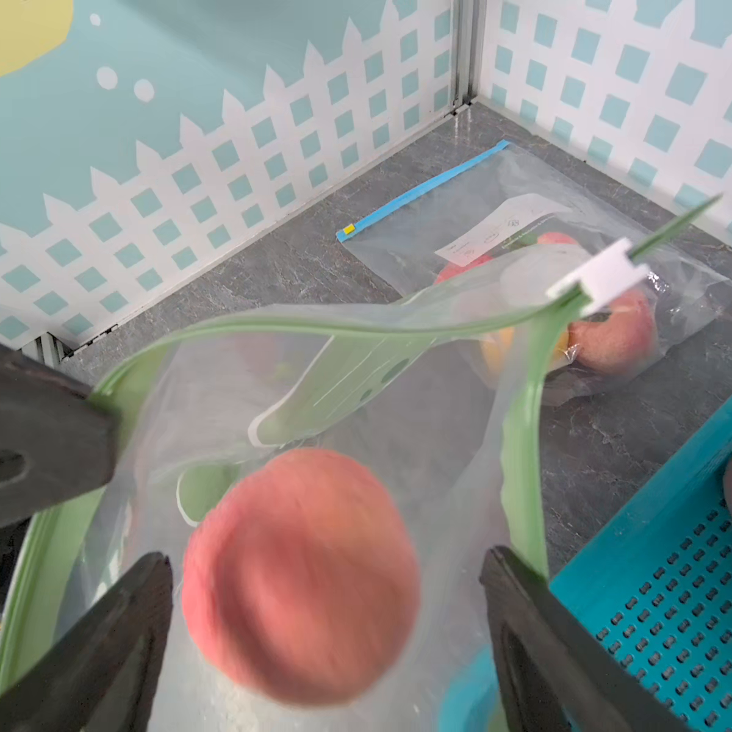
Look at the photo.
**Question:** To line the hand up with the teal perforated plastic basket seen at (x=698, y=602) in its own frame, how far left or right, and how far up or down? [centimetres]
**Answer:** 26.4 centimetres right; 18.9 centimetres down

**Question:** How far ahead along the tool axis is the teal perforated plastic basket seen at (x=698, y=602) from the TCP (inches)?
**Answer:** approximately 5.0 inches

